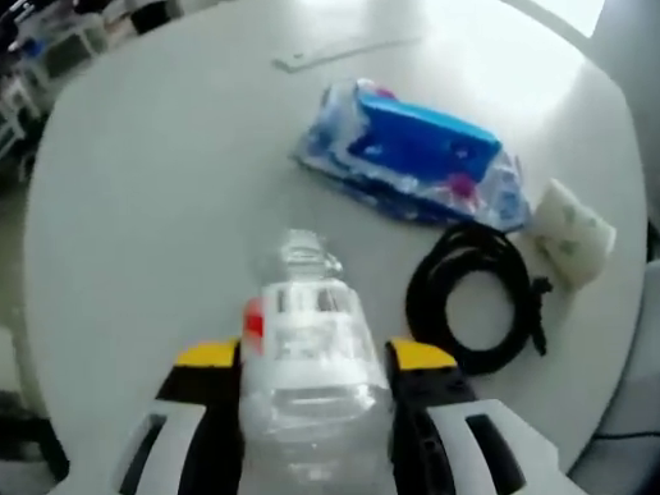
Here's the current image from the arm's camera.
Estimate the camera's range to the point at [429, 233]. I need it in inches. 8.2
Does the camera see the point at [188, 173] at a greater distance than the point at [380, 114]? yes
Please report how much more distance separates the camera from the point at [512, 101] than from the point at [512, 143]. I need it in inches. 1.8
